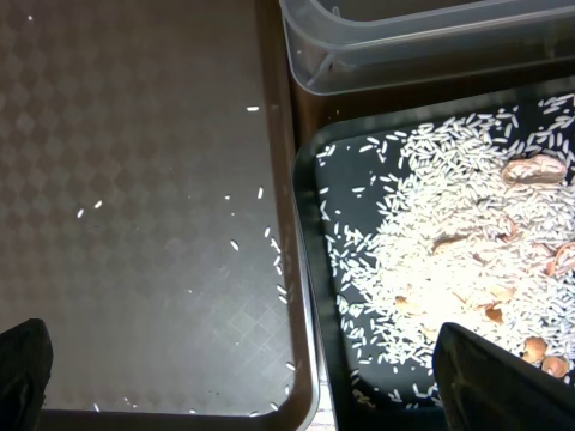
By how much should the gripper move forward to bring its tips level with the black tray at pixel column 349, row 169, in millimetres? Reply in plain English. The approach-axis offset between the TCP and the black tray at pixel column 349, row 169 is 131 mm.
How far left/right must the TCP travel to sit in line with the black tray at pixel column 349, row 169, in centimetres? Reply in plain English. Lining my fingers up with the black tray at pixel column 349, row 169 takes a sideways move of 6 cm to the right.
